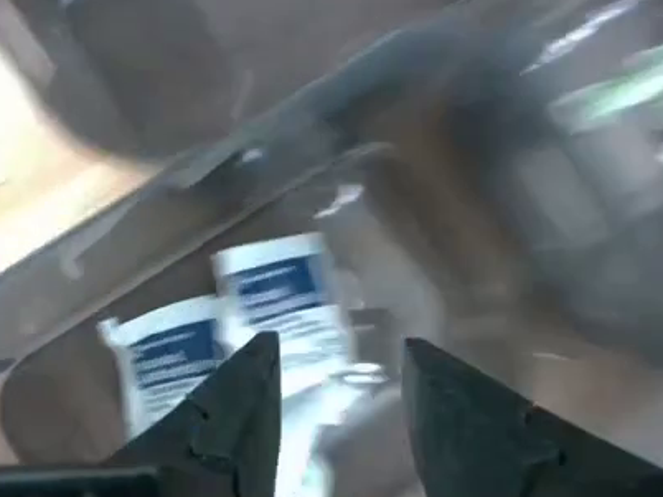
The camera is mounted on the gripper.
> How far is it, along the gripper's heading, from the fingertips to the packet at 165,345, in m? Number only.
0.060
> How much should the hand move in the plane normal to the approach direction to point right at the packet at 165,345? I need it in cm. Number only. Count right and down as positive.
-5.5, 3.0
